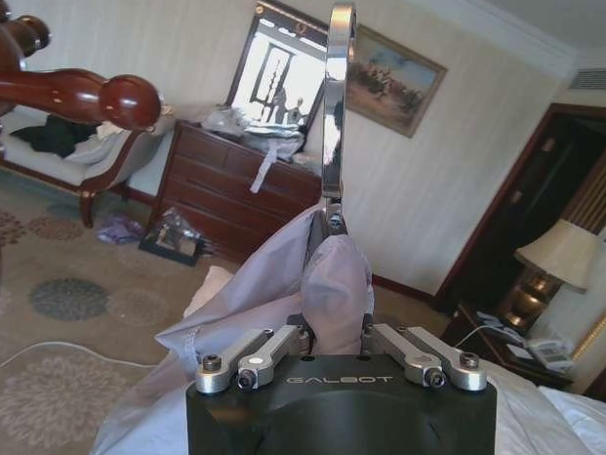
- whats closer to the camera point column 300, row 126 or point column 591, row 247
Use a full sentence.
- Of point column 300, row 126 and point column 591, row 247, the shallower in depth is point column 591, row 247.
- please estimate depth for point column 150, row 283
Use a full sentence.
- Point column 150, row 283 sits 2.41 meters from the camera.
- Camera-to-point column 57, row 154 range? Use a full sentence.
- The distance from the camera to point column 57, row 154 is 2.58 meters.
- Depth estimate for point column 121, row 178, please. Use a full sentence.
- The distance between the camera and point column 121, row 178 comes out to 2.70 meters.
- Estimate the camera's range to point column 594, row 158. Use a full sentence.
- The distance from the camera to point column 594, row 158 is 2.84 meters.
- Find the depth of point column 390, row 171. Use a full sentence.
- The estimated depth of point column 390, row 171 from the camera is 3.43 meters.
